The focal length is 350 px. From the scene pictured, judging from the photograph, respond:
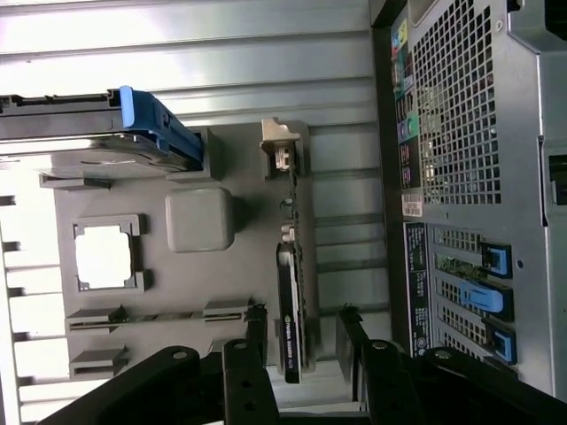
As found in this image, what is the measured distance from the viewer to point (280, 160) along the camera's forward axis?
0.22m

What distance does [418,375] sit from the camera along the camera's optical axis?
96 mm

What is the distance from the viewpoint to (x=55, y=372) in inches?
12.16

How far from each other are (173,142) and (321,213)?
0.15m

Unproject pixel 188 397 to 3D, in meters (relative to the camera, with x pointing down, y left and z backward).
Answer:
(0.049, 0.026, -0.094)

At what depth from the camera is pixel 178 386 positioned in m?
0.09

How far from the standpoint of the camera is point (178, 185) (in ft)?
0.96

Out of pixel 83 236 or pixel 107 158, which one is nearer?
pixel 107 158

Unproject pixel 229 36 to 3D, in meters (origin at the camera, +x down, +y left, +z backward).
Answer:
(-0.154, 0.046, -0.296)

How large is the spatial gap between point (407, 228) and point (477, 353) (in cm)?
11.0

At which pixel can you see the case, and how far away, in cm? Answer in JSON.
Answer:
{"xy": [461, 134], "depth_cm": 19.1}

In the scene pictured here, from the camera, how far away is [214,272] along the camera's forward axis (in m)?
0.30

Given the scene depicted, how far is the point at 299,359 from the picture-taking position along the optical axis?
22.6cm

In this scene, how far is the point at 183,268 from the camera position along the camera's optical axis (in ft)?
0.97

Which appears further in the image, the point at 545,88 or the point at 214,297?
the point at 214,297

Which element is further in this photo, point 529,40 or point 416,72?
point 416,72

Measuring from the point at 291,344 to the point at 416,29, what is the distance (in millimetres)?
227

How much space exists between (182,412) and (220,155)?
222mm

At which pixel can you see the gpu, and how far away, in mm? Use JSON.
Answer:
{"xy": [291, 341], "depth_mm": 226}
